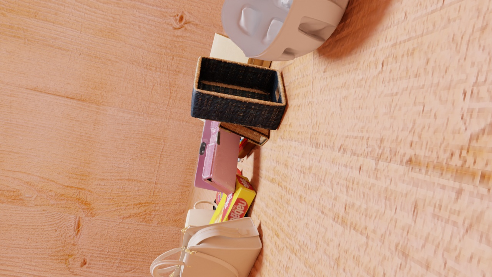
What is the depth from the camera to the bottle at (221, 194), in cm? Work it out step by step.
Edges: (240, 170), (214, 202)
Actual span parallel to the image plane ~ 12.2 cm
Apparent span = sqrt((240 - 214)**2 + (202 - 170)**2) = 41 px
Focal length ~ 350 px
Distance from the camera = focal length * actual span / apparent span = 350 * 12.2 / 41 = 104.1 cm
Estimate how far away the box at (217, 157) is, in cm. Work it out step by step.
Edges: (218, 121), (208, 189)
Actual span parallel to the image plane ~ 16.9 cm
Apparent span = sqrt((218 - 208)**2 + (189 - 121)**2) = 69 px
Distance from the camera = focal length * actual span / apparent span = 350 * 16.9 / 69 = 85.7 cm
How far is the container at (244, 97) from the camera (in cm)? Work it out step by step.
Edges: (193, 87), (286, 103)
Actual span parallel to the image plane ~ 20.3 cm
Apparent span = sqrt((286 - 193)**2 + (103 - 87)**2) = 94 px
Distance from the camera = focal length * actual span / apparent span = 350 * 20.3 / 94 = 75.6 cm
